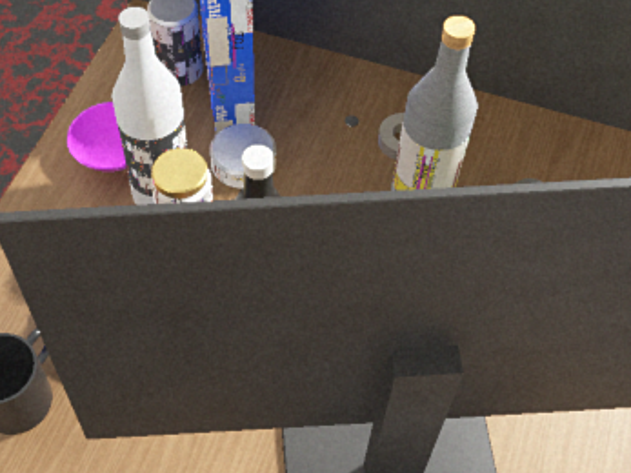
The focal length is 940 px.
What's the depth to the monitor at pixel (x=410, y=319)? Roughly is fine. 73 centimeters
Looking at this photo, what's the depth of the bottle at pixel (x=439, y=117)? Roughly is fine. 101 centimeters
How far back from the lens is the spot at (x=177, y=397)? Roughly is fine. 82 centimeters
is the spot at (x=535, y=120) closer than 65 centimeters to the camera no
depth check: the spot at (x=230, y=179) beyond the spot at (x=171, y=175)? yes
